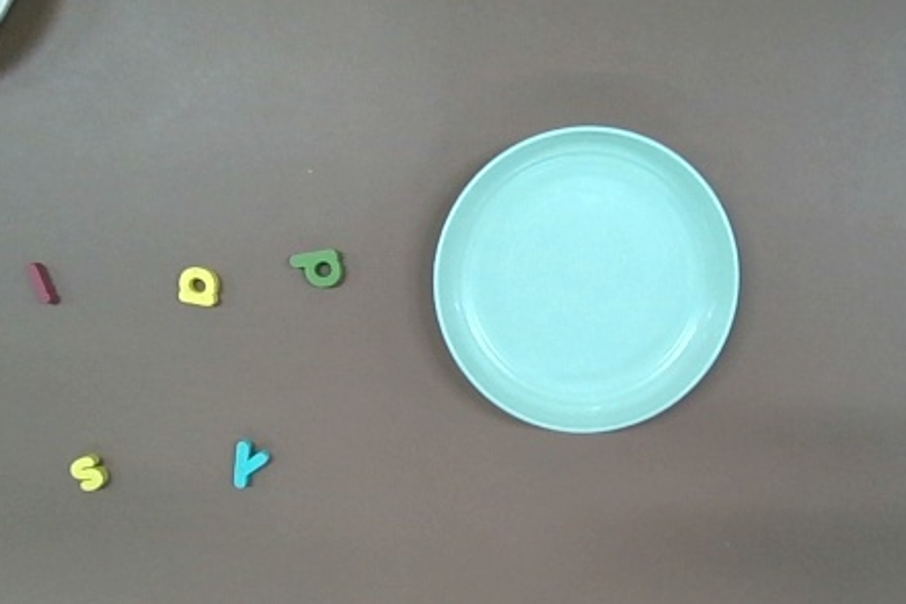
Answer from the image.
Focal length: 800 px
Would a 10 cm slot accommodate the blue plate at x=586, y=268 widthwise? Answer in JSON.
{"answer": false}

